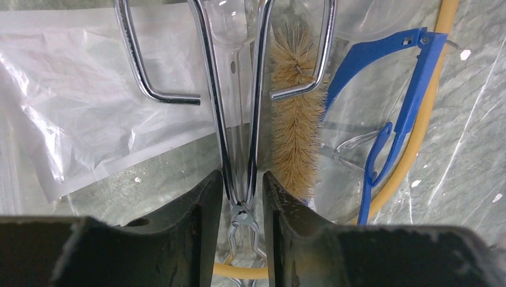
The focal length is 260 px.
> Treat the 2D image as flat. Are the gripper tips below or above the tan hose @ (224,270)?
above
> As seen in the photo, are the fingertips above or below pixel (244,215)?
above
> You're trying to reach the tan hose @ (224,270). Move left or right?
left
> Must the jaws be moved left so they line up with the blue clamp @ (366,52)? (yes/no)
no
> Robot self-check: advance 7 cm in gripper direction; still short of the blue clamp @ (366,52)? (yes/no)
no
